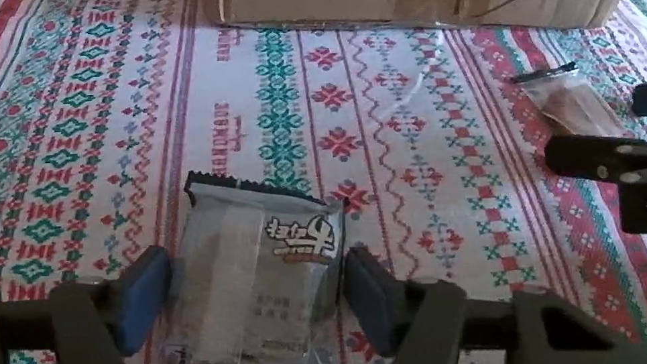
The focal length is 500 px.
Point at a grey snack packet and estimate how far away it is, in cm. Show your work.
Pixel: (259, 262)
Endpoints: (173, 279), (336, 302)
Size in pixels = √((336 - 173)² + (302 - 279)²) = 165 px
Physical size ≈ 4.7 cm
Distance from the camera = focal length × physical size / size in pixels = 500 × 4.7 / 165 = 14.2 cm
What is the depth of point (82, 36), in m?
0.255
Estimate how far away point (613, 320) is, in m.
0.145
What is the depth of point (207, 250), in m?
0.138
